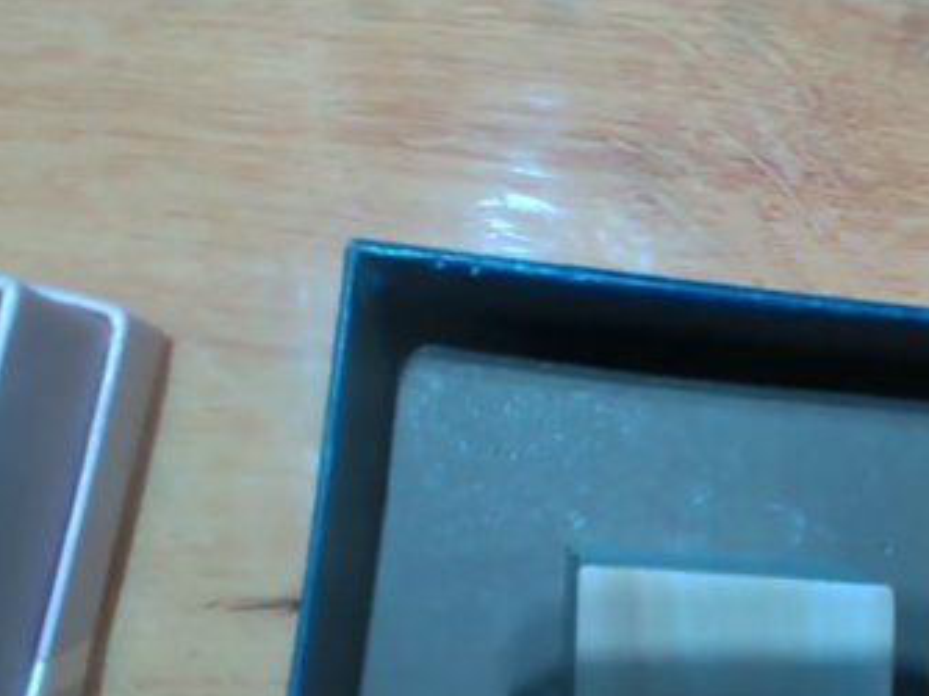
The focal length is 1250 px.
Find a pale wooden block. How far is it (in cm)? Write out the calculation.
Location: (705, 647)
Endpoints: (574, 644), (890, 656)
Span in the image = √((890 - 574)² + (656 - 644)²) = 316 px
True span ≈ 5.7 cm
Distance = focal length · true span / span in the image = 1250 · 5.7 / 316 = 22.5 cm
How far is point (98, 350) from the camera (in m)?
0.266
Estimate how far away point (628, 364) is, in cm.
28.8
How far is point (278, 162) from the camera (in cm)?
30.1
